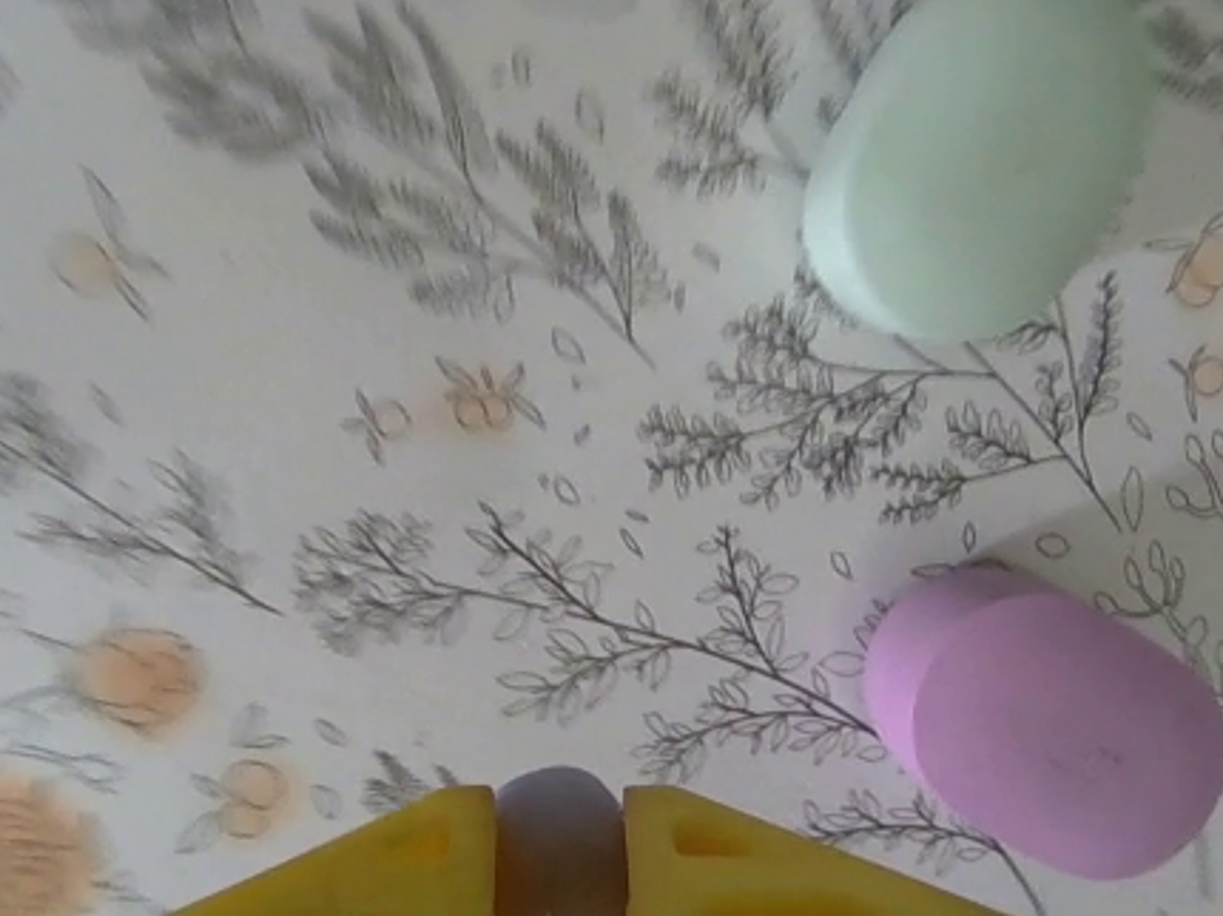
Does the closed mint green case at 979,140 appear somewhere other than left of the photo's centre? yes
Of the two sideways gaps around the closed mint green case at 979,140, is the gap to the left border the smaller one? no
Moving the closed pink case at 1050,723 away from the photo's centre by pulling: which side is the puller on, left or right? right
